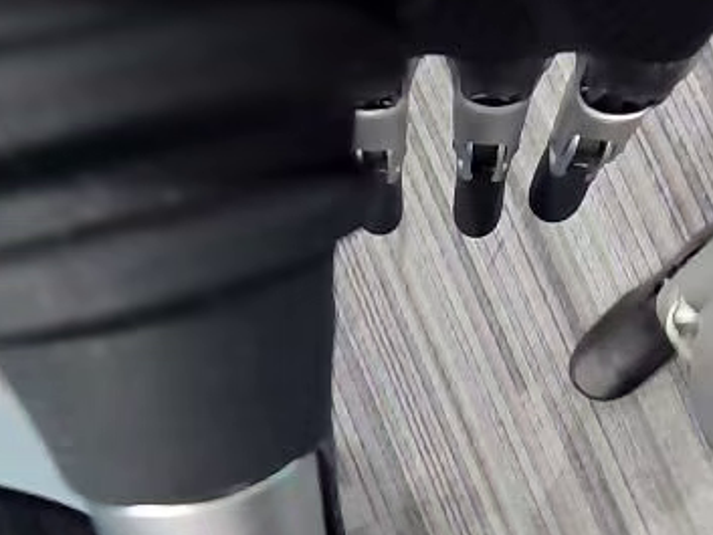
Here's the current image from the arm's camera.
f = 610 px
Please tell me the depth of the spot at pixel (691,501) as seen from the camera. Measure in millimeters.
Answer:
493 millimeters
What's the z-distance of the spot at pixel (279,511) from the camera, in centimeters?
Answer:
6.0 centimeters
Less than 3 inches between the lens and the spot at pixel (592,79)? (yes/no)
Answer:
no
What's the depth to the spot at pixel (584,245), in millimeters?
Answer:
558 millimeters
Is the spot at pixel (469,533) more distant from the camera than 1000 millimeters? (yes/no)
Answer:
no
